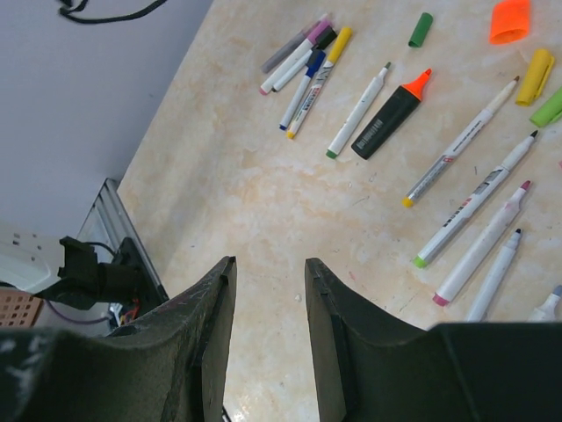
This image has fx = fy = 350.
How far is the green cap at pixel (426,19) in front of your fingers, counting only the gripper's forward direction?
27.7cm from the fingertips.
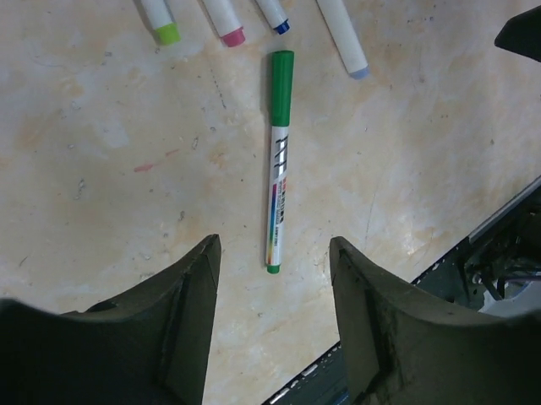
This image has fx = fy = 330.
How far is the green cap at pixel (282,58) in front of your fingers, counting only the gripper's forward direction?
9.3cm from the fingertips.
